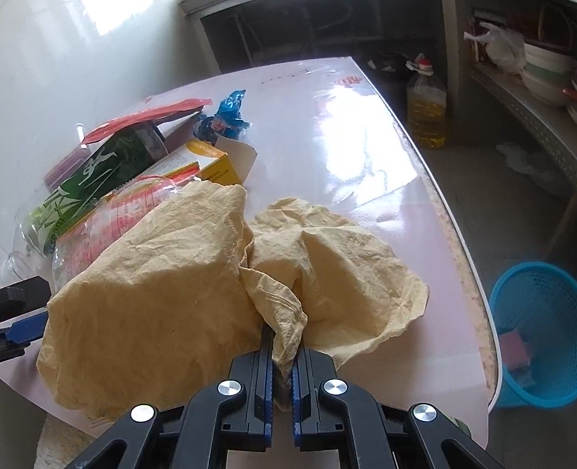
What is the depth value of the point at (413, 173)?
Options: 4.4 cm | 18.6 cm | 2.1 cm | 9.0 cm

18.6 cm

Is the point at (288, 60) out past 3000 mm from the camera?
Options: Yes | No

No

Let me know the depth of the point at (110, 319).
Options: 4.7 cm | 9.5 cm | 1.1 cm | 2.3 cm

9.5 cm

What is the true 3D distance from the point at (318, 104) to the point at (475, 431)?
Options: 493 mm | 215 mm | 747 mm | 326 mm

326 mm

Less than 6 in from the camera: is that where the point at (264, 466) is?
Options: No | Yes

Yes

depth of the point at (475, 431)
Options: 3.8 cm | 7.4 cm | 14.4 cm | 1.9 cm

7.4 cm

